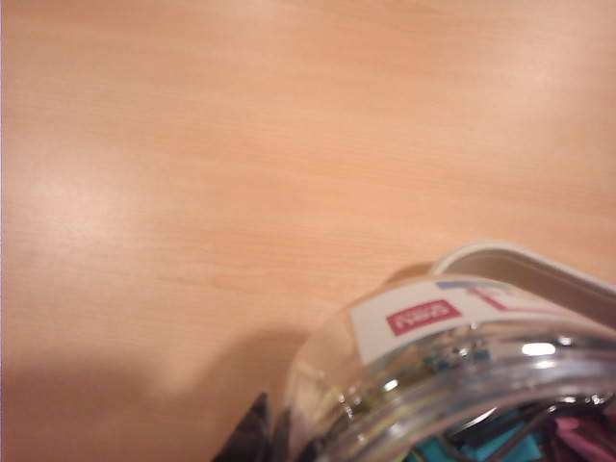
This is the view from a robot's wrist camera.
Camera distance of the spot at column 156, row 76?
Depth: 30 cm.

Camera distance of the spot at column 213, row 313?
Depth: 25 cm.

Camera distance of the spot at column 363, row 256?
Depth: 27 cm.

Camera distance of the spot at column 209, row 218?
Depth: 27 cm.

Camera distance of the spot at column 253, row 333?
Depth: 25 cm.

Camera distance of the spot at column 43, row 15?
Depth: 31 cm.

